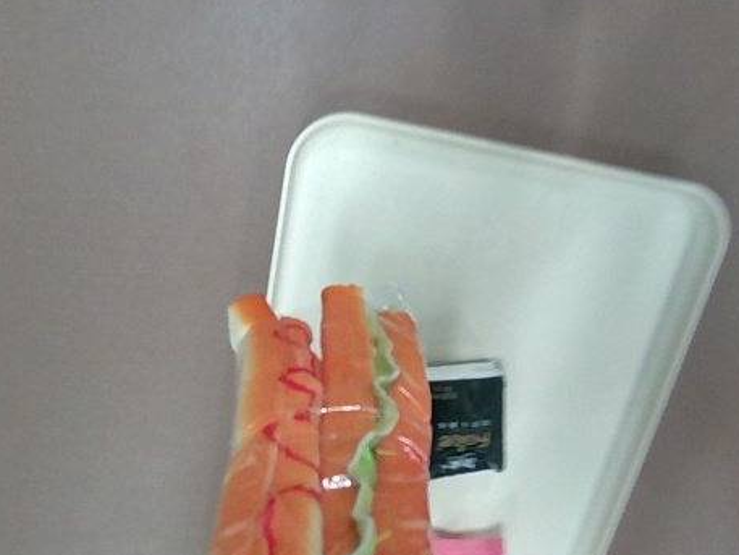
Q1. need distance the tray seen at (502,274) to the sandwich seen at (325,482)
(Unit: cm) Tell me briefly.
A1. Around 27.7 centimeters, point to point.

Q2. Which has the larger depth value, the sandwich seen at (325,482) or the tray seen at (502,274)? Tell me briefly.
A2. The tray is the farther one.

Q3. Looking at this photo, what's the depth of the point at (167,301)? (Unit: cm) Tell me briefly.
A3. 37.5 centimeters, roughly.

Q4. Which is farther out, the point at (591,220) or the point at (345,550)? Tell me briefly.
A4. The point at (591,220), it's more distant.

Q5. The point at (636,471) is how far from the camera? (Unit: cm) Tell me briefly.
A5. About 41.6 centimeters from the camera.

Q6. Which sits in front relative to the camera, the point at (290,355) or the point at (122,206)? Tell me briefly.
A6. It's the point at (290,355).

